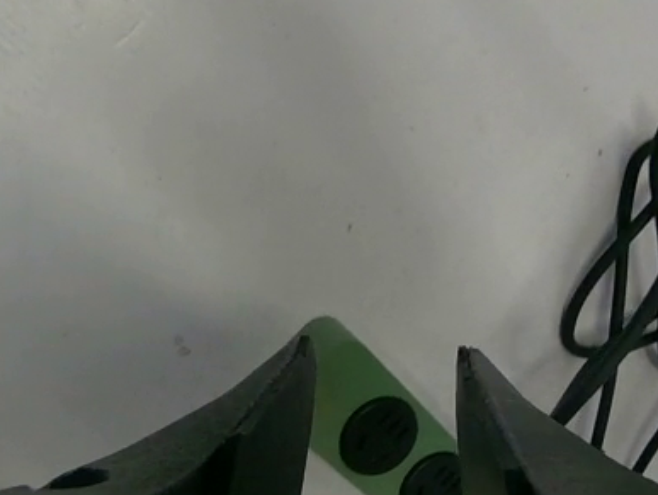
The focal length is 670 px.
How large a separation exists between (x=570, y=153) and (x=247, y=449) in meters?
0.28

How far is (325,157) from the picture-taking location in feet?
0.91

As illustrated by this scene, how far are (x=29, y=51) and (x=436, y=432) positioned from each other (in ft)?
0.71

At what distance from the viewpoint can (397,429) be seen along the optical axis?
11.19 inches

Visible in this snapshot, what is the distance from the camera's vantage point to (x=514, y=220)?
32.1cm

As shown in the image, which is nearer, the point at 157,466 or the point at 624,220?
the point at 157,466

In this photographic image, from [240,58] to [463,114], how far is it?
0.10 metres

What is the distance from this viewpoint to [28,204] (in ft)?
0.79

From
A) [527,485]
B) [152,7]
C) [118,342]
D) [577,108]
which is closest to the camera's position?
[527,485]

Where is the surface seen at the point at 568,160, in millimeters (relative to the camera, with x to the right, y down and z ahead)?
(121, -44, 326)

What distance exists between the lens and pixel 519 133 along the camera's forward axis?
31.1cm

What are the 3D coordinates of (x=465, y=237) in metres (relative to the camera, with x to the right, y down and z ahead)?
(0.065, -0.005, 0.312)

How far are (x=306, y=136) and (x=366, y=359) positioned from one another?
0.307 feet

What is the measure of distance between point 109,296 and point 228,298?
4.5cm

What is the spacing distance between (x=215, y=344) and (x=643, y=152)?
238mm

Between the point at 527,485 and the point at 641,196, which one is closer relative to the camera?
the point at 527,485

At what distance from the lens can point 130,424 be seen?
0.27 metres

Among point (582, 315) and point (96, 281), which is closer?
point (96, 281)

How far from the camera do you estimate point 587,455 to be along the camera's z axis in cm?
8.2

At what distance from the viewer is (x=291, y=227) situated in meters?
0.28

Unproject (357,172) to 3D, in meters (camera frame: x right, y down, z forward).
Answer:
(0.013, -0.031, 0.284)

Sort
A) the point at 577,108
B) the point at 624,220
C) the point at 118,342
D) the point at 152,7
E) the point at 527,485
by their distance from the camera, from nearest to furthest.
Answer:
the point at 527,485, the point at 152,7, the point at 118,342, the point at 577,108, the point at 624,220

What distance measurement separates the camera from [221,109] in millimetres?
258
